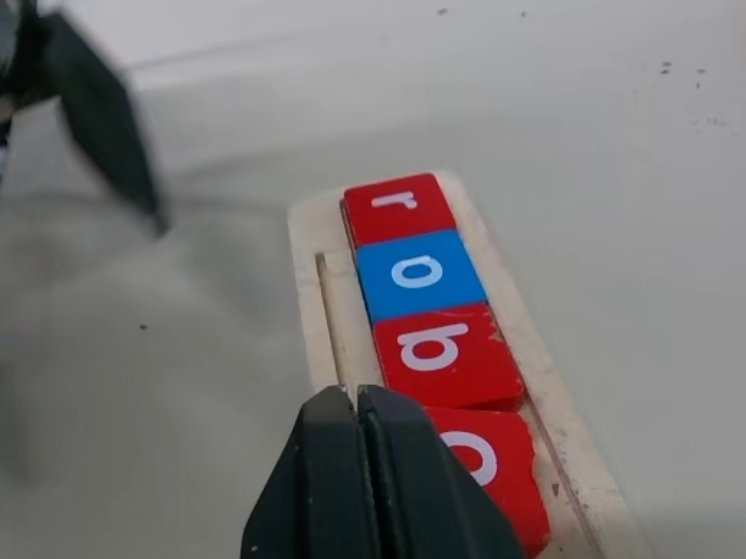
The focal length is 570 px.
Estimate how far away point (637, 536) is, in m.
0.116
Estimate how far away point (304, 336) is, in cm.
16.8
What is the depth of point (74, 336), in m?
0.184
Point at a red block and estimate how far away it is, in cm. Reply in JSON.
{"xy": [445, 359], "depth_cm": 14.0}
